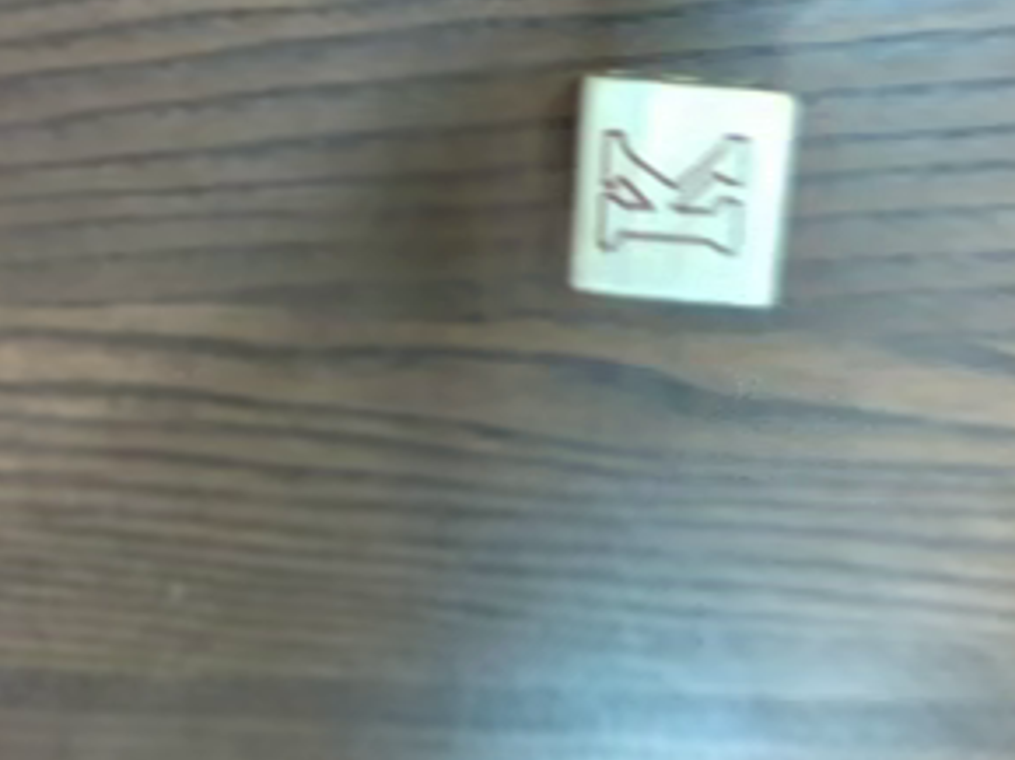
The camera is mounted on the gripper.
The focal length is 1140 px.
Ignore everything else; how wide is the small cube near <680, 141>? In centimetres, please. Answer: 2.9 cm
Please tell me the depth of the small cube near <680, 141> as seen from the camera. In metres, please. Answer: 0.157 m
